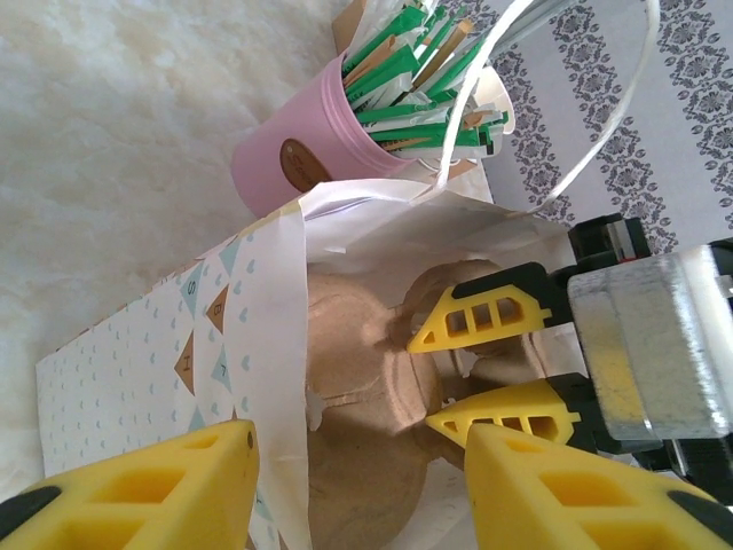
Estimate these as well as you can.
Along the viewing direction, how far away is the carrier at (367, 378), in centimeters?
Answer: 19.6 cm
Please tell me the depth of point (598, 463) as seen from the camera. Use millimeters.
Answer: 71 mm
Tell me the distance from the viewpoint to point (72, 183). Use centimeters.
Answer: 32.6 cm
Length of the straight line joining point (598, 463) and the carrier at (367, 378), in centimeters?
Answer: 13.0 cm
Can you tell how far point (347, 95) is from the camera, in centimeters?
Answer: 32.9 cm
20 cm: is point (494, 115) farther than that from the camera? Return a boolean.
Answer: true
